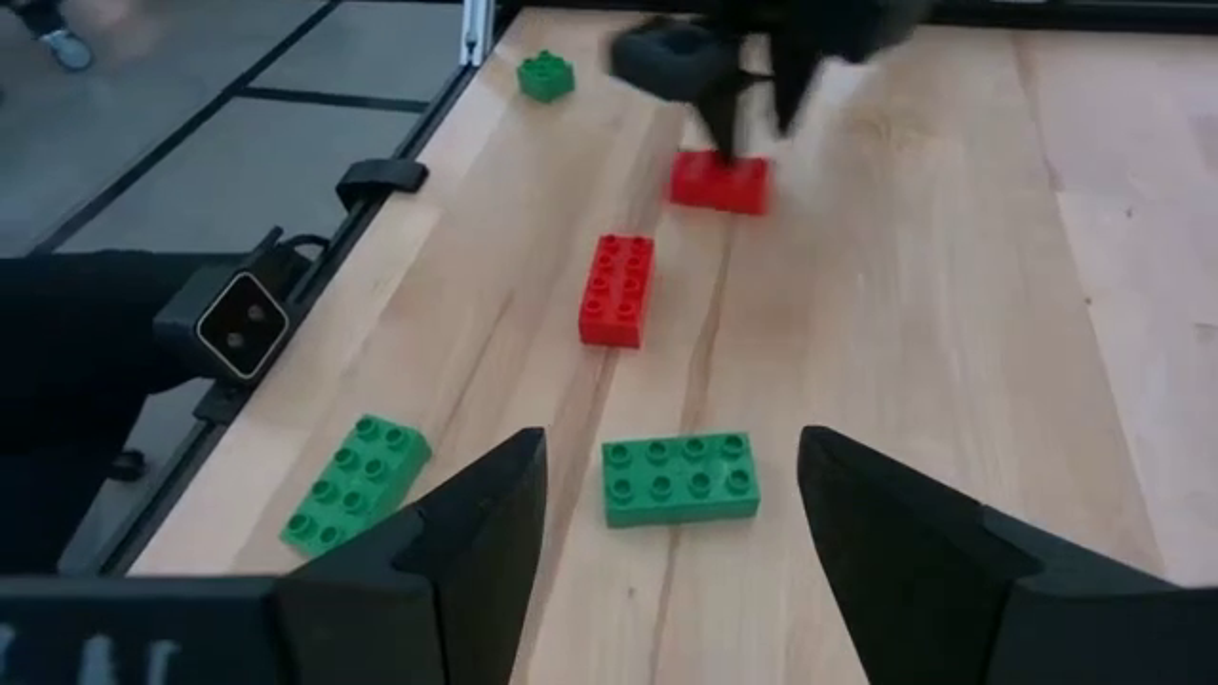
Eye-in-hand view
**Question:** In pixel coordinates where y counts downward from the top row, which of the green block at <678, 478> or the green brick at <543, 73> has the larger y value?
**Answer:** the green block

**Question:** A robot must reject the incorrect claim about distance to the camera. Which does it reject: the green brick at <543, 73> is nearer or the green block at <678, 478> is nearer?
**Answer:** the green brick is nearer

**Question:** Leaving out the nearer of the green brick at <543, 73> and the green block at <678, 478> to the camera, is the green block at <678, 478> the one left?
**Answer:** no

